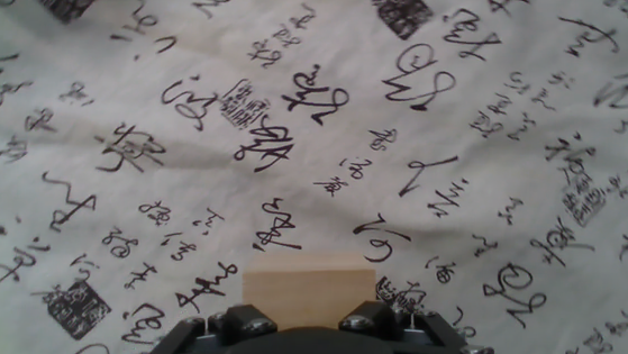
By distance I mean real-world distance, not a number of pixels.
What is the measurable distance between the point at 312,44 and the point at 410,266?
0.561 feet

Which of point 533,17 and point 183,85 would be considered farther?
point 533,17

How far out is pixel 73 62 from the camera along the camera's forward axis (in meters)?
0.346

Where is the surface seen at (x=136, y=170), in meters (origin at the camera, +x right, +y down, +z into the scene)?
(-0.120, -0.005, 0.345)

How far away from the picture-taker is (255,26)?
35.8cm

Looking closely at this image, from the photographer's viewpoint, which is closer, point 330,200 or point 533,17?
point 330,200

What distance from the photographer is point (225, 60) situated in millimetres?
355

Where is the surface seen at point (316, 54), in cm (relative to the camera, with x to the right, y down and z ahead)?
(0.2, -8.7, 36.0)

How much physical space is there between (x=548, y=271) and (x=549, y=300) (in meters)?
0.020

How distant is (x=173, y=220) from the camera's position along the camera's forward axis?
34.5cm

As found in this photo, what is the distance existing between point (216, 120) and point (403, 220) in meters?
0.147

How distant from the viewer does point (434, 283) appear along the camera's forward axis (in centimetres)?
35.4

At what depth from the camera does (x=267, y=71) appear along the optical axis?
14.02 inches

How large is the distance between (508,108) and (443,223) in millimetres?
96

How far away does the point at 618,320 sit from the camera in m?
0.361

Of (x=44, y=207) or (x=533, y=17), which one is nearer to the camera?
(x=44, y=207)

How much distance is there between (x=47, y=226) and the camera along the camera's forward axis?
1.109 ft

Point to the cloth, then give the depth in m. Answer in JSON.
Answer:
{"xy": [291, 141], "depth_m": 0.353}
